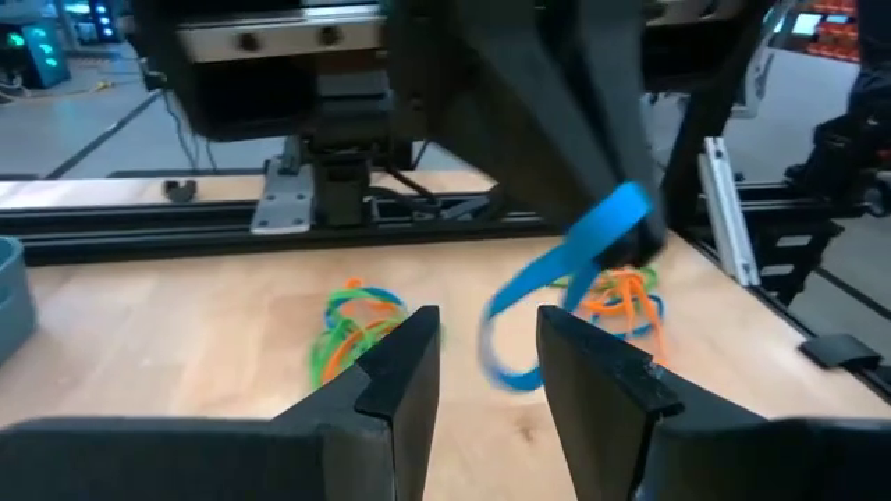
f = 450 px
### My fingers vs the corner teal basket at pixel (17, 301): how far apart, left to right? No need to be exact.
left by 295 millimetres

### What's the forward offset of the corner teal basket from the fingertips along the tool axis? No need to be exact.
168 millimetres

